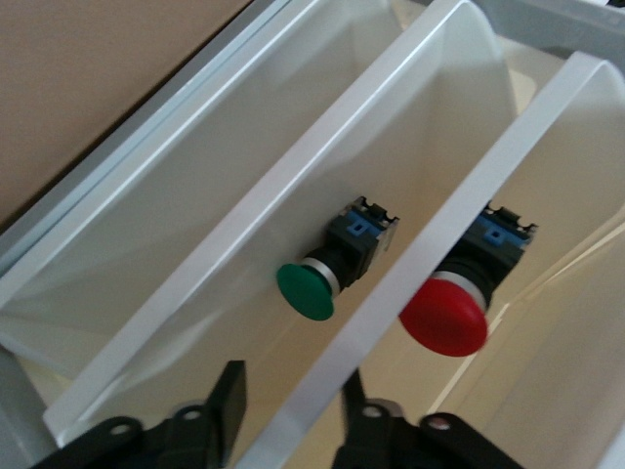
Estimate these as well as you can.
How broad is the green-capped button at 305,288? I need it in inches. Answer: 1.5in
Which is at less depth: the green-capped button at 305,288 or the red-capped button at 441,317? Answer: the red-capped button
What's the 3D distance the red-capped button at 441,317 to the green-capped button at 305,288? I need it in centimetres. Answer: 7.3cm
